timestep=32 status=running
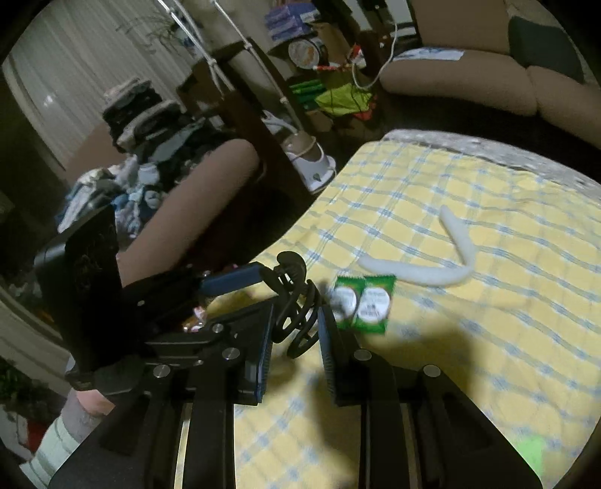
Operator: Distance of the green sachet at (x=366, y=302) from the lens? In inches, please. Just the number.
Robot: 7.7
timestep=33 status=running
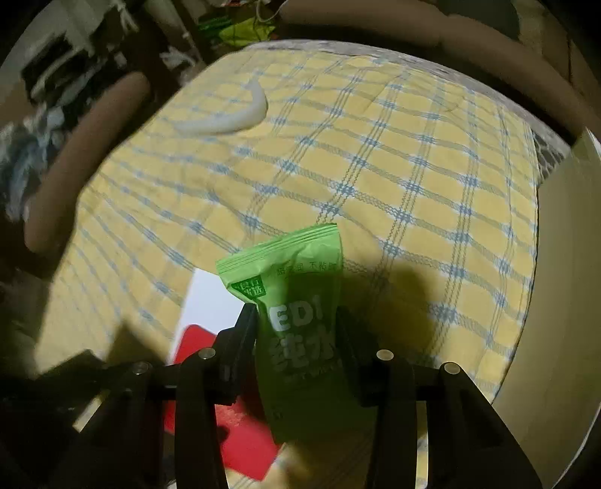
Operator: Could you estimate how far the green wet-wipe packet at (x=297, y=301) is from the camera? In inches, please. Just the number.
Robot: 4.3
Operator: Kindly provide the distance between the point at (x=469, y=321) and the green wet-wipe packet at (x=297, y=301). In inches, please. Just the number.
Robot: 3.8
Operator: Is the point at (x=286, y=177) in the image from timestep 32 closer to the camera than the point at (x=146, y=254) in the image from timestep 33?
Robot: No
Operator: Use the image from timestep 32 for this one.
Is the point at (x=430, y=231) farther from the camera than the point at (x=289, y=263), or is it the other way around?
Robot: point at (x=430, y=231)
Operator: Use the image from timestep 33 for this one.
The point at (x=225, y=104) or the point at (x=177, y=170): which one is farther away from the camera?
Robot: point at (x=225, y=104)
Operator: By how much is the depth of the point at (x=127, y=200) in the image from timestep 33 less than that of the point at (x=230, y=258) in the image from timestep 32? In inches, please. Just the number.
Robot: 24.0
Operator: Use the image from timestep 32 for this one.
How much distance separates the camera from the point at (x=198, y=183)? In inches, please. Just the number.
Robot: 26.1
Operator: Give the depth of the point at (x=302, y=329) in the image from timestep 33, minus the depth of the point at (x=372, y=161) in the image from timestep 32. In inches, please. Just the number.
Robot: -8.5
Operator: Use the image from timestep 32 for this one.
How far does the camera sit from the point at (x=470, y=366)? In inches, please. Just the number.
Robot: 4.6
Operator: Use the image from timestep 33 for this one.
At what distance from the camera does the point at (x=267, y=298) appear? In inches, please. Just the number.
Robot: 4.3
